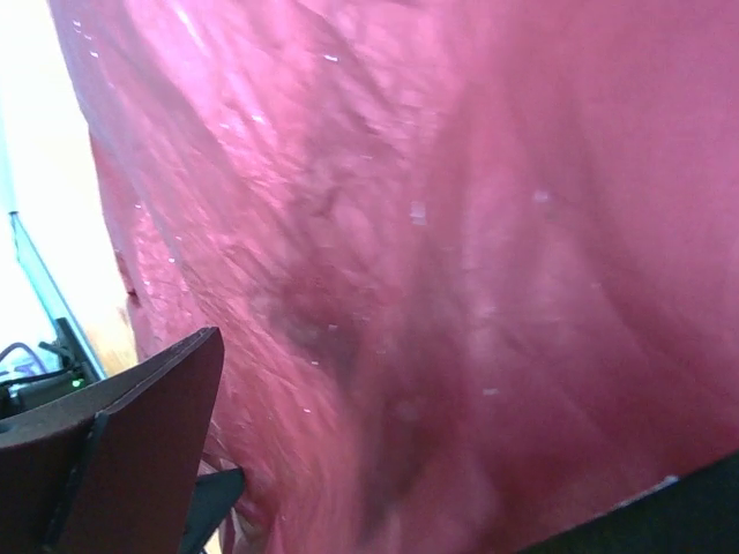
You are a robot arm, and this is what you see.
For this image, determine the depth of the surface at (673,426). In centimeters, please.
10.6

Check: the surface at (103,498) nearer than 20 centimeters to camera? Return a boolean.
true

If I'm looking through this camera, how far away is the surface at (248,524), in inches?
11.1

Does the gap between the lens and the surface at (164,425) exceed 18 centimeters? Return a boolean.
false

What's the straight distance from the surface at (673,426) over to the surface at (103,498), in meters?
0.109

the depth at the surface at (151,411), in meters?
0.092

